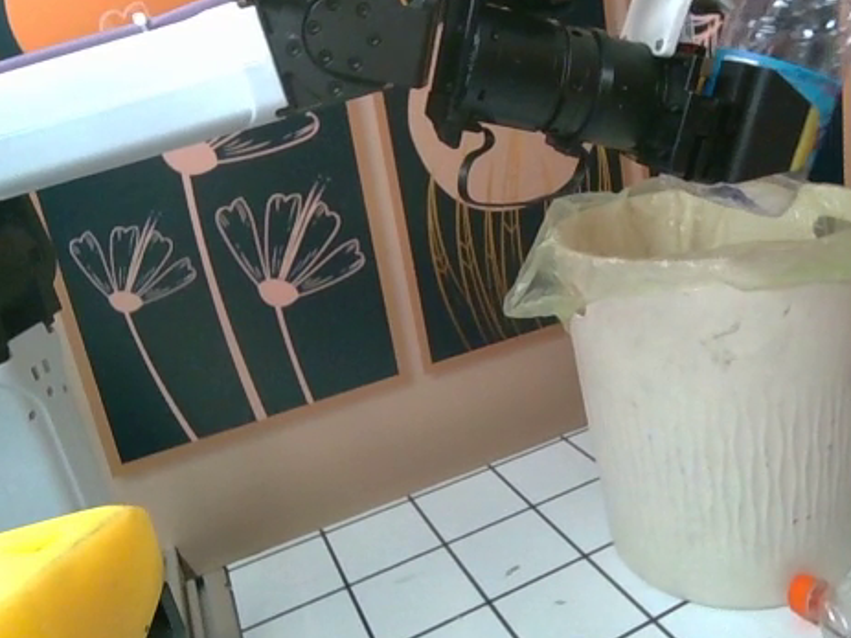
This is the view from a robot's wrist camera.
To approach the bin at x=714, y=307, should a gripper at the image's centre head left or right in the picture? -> right
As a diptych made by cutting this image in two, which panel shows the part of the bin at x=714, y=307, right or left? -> right
